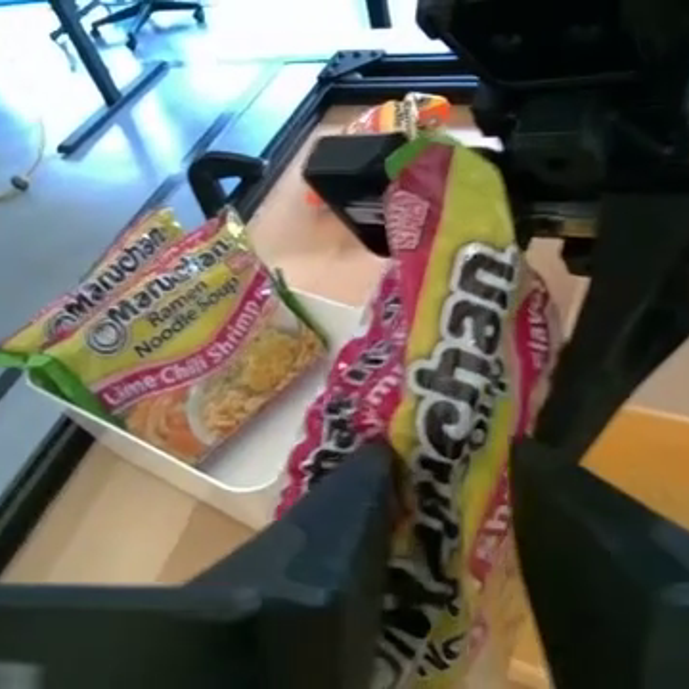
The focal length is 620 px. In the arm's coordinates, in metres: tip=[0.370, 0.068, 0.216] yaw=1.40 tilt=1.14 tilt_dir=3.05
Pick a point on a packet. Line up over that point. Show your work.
Packet: at (446, 364)
Where the gripper would land: (447, 459)
Gap right in the picture ≈ 0.002 m
Gap up in the picture ≈ 0.008 m
Picture right, in the arm's axes = (cos(yaw), sin(yaw)) = (cos(1.40), sin(1.40)) = (0.170, 0.985)
Picture up, in the arm's axes = (-sin(yaw), cos(yaw)) = (-0.985, 0.170)
Move = gap right × picture right + gap up × picture up = 0.002 × (0.170, 0.985) + 0.008 × (-0.985, 0.170) = (-0.008, 0.003) m
Goal = tip + move = (0.370, 0.068) + (-0.008, 0.003) = (0.362, 0.071) m
Length of the move = √((-0.008)² + 0.003²) = 0.009 m
Already lined up (within 0.02 m)? 0.009 < 0.02, so yes
